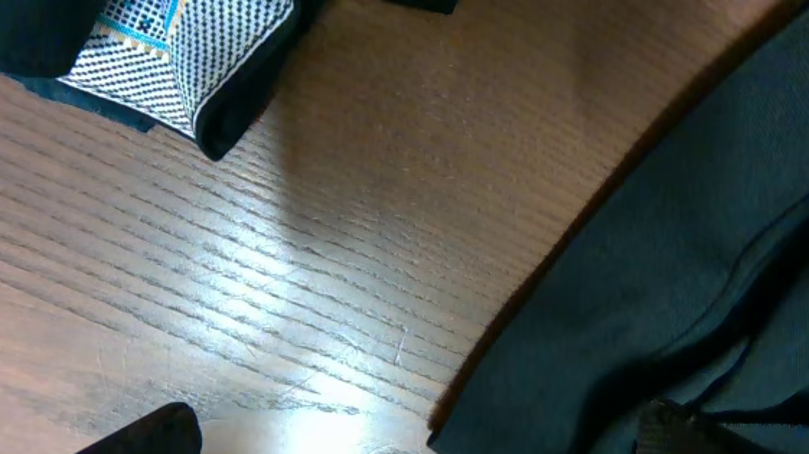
Q: How big is the gap between the gripper tips and the dark fabric near (703, 303), in inches?
A: 5.5in
